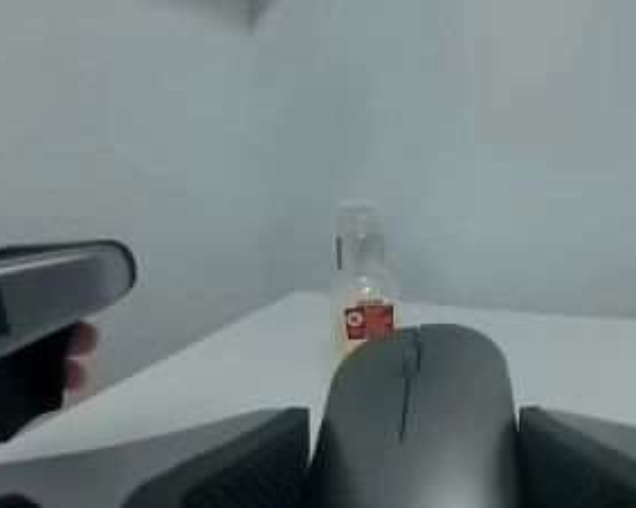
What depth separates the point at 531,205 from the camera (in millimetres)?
590

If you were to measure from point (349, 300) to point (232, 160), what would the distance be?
787mm

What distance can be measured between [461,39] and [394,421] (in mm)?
779

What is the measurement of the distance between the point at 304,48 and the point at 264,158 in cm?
33.0

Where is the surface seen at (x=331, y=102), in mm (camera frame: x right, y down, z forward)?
(23, -385, 828)

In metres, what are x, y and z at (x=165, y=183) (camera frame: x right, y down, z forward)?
(-0.373, -0.167, 0.817)

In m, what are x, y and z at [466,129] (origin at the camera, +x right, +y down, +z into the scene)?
(0.304, -0.268, 0.642)

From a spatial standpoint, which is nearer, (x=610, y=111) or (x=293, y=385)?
(x=293, y=385)

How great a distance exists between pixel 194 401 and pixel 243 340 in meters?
0.156

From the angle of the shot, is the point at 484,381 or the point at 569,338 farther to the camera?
the point at 569,338

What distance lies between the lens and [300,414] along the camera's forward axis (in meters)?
0.095

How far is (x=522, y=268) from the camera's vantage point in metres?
0.624

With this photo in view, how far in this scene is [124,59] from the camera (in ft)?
2.284

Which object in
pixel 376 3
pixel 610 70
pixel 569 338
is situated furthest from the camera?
pixel 376 3

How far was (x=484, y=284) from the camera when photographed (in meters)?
0.682

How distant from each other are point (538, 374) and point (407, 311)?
0.892 feet

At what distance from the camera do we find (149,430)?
0.335 m

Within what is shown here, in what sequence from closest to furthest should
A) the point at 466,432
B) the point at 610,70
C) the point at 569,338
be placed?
the point at 466,432 < the point at 569,338 < the point at 610,70

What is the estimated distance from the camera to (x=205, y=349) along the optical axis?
511 mm

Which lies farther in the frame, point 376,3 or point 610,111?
point 376,3

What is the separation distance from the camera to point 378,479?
7.2 centimetres

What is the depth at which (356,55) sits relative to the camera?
0.762 metres

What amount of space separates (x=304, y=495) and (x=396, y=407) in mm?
36
